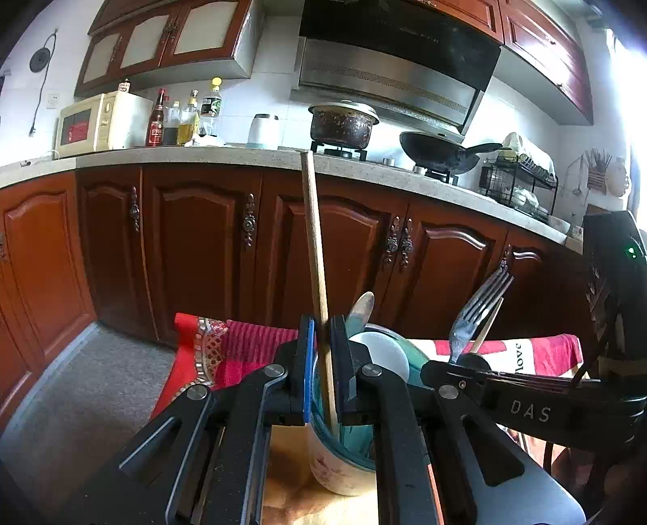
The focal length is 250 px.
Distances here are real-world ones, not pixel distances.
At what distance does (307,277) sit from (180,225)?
0.41 metres

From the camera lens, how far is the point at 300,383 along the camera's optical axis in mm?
74

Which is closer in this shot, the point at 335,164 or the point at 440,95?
the point at 335,164

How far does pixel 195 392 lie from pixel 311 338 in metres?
0.05

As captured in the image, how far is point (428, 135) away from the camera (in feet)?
2.39

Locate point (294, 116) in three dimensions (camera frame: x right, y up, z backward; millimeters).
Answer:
(-118, 694, -1027)

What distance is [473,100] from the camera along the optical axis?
844 mm

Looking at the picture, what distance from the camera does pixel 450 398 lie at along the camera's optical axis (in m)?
0.06

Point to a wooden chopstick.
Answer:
(313, 242)

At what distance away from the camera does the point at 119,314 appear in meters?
0.78

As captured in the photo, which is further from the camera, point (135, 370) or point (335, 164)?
point (135, 370)

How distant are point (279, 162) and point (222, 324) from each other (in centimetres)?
43.0

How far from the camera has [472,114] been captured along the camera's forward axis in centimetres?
89.3

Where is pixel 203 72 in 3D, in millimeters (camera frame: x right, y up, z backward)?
(-536, 885, -799)

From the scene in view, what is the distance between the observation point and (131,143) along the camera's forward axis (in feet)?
2.74

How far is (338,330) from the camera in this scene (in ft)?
0.35

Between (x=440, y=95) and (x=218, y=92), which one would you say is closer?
(x=218, y=92)

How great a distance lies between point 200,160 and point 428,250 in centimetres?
69.3
